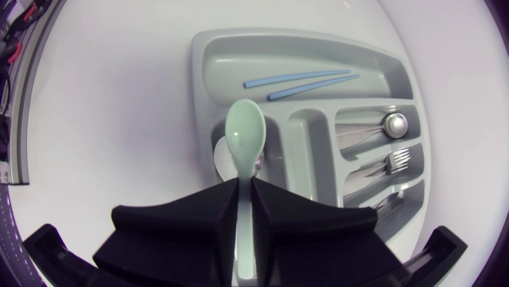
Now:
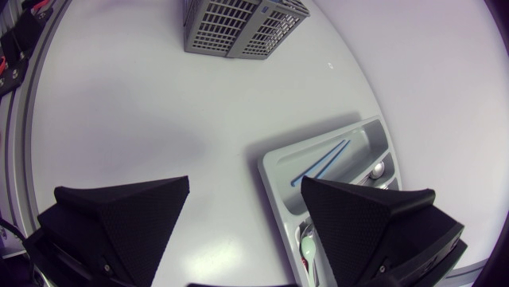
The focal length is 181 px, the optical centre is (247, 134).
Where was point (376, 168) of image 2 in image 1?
[396, 124]
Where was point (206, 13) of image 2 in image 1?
out of view
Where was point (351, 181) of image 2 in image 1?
[334, 97]
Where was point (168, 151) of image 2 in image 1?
[123, 40]
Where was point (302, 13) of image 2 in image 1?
out of view
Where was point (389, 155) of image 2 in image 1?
[413, 108]
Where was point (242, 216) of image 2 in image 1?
[166, 103]
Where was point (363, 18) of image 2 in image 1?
out of view
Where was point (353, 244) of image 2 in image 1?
on the gripper
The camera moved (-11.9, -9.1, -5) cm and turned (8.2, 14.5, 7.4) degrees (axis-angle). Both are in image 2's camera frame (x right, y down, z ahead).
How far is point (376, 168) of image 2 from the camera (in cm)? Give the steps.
Same point in image 1: (396, 124)
Lens distortion: too large to triangulate
Depth by eye ~ 34.0 cm
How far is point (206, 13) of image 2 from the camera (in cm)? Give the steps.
Same point in image 1: out of view, so can't triangulate
Depth by eye ~ 17.6 cm
